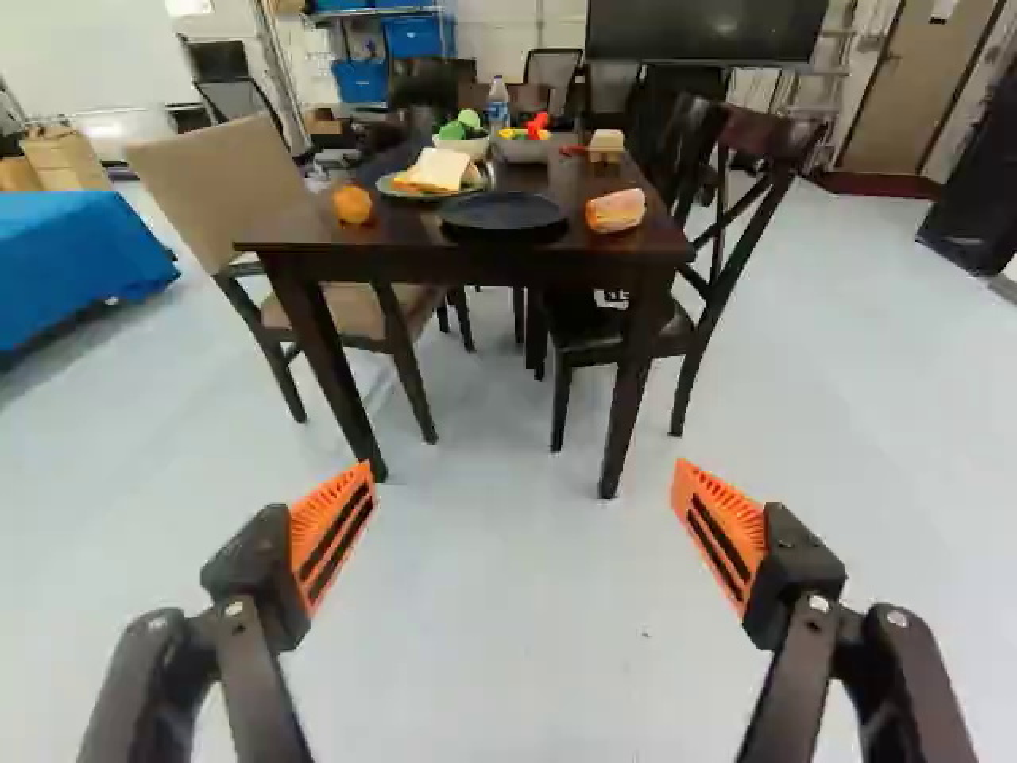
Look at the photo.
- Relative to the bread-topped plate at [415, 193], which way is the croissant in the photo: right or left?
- right
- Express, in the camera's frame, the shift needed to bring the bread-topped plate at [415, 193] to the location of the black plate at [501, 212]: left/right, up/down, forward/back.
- 197 millimetres to the right, 88 millimetres down and 91 millimetres back
